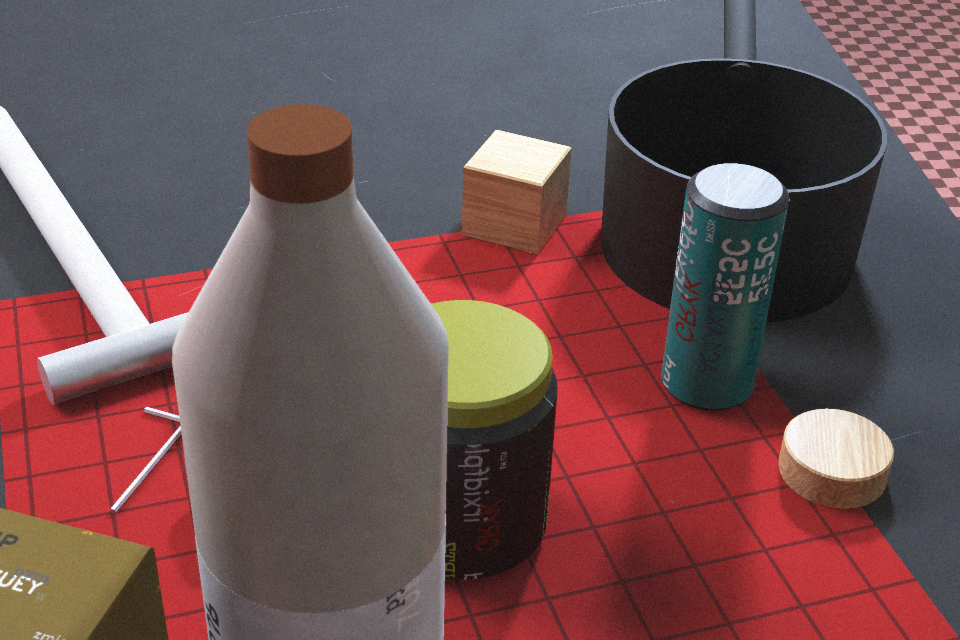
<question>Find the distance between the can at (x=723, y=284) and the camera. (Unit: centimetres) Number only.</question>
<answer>73.3</answer>
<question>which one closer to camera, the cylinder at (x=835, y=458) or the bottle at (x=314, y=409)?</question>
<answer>bottle</answer>
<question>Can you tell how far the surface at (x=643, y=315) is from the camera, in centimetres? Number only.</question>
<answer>86.0</answer>
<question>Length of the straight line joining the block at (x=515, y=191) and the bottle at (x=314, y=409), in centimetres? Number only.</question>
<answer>49.1</answer>
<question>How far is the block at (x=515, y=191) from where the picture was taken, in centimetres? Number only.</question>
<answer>88.7</answer>
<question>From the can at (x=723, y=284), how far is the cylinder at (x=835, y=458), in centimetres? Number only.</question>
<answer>10.7</answer>
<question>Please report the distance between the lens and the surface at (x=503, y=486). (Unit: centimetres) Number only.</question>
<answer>64.3</answer>
